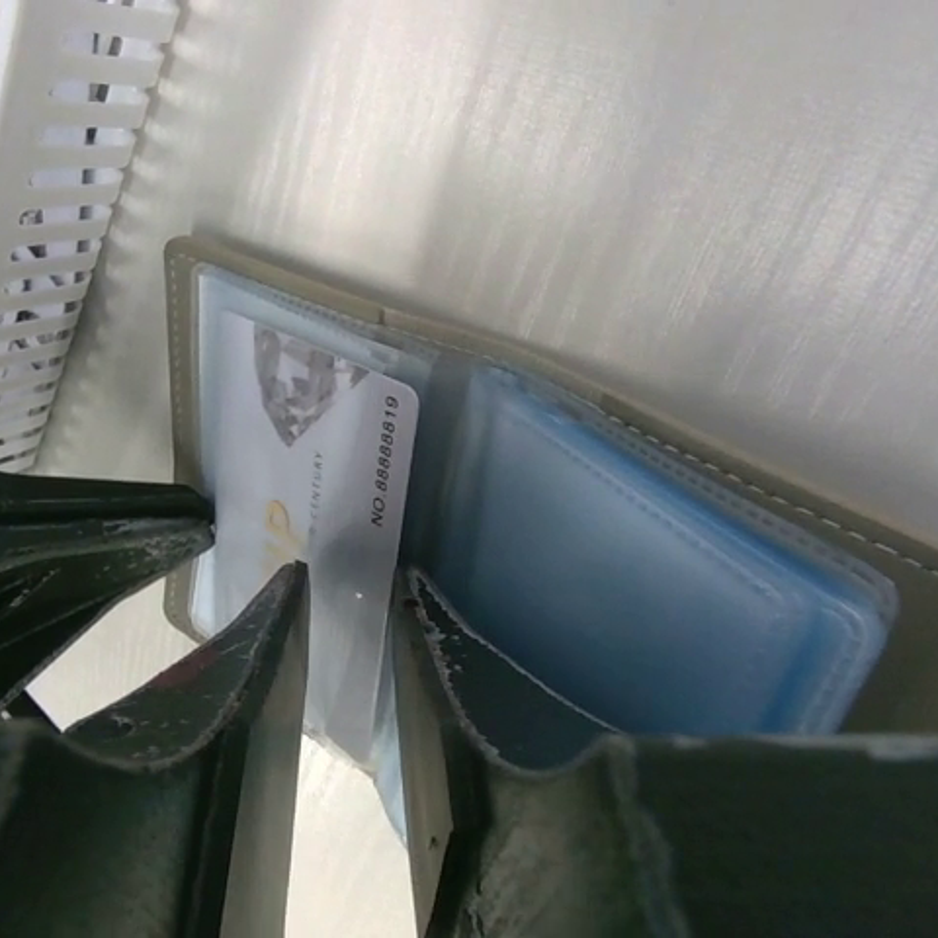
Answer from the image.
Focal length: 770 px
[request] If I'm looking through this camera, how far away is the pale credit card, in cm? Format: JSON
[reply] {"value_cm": 14.3}
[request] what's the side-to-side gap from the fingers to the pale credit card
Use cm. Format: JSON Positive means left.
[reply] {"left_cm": 0.7}
